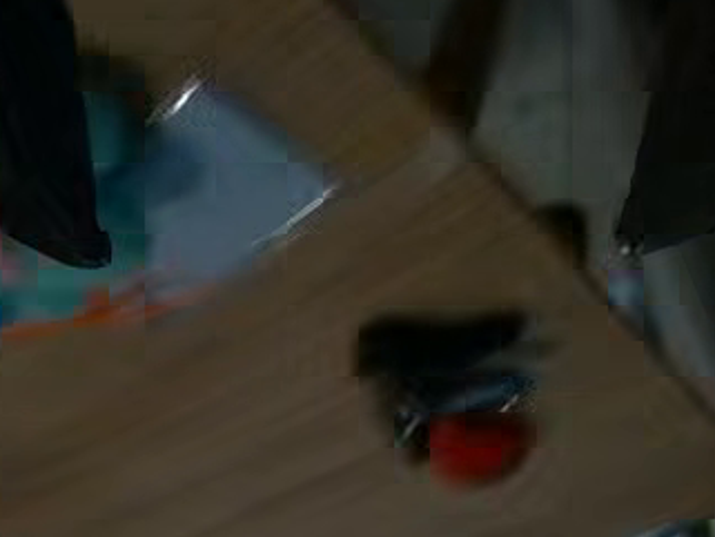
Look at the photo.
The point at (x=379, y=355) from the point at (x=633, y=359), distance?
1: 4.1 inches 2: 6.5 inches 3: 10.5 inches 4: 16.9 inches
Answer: 1
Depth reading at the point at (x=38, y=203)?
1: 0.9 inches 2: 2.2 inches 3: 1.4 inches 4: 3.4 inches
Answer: 4
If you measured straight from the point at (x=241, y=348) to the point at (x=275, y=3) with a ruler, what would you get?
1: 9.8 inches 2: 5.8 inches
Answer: 2
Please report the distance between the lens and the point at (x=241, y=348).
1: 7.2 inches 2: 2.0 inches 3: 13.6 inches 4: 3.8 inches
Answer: 3
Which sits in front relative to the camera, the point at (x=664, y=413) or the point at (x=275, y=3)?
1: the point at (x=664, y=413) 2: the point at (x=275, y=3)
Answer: 2
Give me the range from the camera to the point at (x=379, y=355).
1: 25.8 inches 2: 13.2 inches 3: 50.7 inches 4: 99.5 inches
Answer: 2
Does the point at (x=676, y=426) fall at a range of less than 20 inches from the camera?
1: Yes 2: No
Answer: 1
